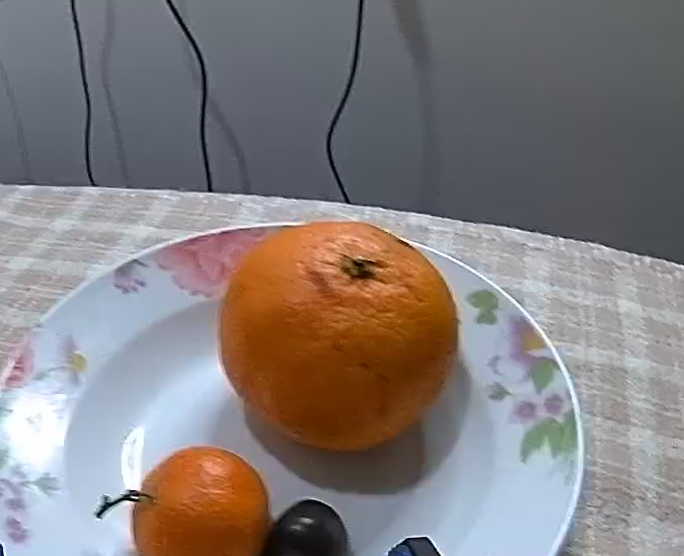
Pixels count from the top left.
For point 366,330 versus point 531,58, closer to the camera is point 366,330.
Seen from the camera, of point 73,247 and point 438,136 the further one is point 438,136.
Between point 366,330 and point 73,247, the distance is 19.5 cm.
Point 625,213 appears at a camera distance of 47.3 cm.
In this image, the depth of point 595,15 is roughly 39.3 cm.
